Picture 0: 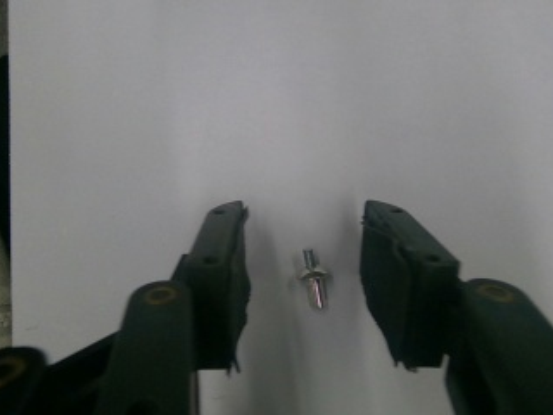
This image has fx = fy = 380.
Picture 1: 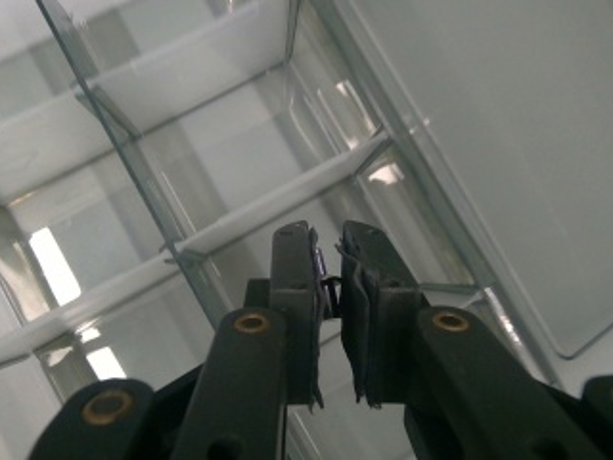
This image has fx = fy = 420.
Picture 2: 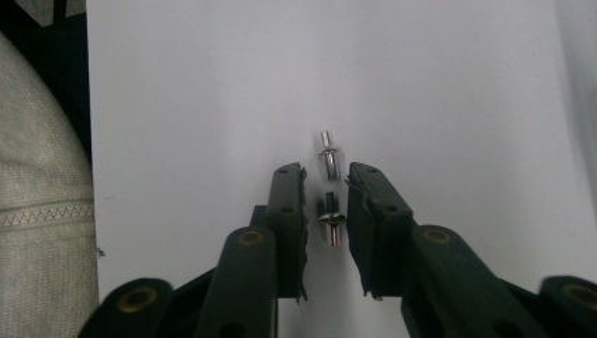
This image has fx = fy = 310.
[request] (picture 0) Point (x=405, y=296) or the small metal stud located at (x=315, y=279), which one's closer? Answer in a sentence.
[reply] In the depth comparison of the small metal stud located at (x=315, y=279) and point (x=405, y=296), the closer one is point (x=405, y=296).
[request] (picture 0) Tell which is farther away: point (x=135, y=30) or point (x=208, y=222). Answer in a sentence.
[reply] Comparing point (x=135, y=30) with point (x=208, y=222), the object at greater depth is point (x=135, y=30).
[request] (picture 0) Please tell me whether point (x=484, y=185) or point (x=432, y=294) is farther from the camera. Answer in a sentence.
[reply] Of point (x=484, y=185) and point (x=432, y=294), the more remote from the camera is point (x=484, y=185).
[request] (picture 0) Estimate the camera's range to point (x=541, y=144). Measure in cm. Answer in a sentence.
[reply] By my estimate, point (x=541, y=144) is 11.5 centimeters from the camera.
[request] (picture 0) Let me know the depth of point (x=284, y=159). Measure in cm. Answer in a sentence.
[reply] The distance from the camera to point (x=284, y=159) is 11.4 centimeters.
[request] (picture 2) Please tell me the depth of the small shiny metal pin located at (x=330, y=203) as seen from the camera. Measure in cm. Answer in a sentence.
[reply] The camera sees the small shiny metal pin located at (x=330, y=203) at a depth of 10.9 centimeters.
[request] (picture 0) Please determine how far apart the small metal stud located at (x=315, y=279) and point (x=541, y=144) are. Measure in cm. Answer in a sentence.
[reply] In the real scene, the small metal stud located at (x=315, y=279) and point (x=541, y=144) are separated by 8.1 centimeters, point to point.
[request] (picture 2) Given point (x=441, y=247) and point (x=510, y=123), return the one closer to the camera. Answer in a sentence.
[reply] Of point (x=510, y=123) and point (x=441, y=247), the one nearer the lens is point (x=441, y=247).
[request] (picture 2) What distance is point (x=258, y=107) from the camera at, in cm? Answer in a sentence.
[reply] Point (x=258, y=107) has a depth from the camera of 11.5 centimeters.
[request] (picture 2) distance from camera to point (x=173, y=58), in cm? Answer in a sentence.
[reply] In camera coordinates, point (x=173, y=58) has a depth of 11.7 centimeters.
